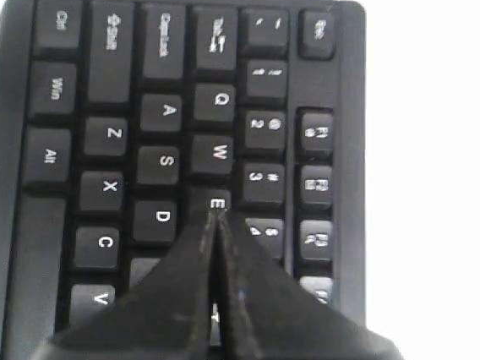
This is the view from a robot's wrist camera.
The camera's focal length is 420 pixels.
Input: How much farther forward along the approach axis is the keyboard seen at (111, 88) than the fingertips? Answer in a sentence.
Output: Moving straight along its axis, the tool tip reaches the level of the keyboard seen at (111, 88) after 4.7 cm.
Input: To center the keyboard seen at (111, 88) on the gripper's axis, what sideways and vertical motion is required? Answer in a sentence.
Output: To line the gripper up with the keyboard seen at (111, 88) in its own frame, it should move 3.7 cm to the left and 4.1 cm up.
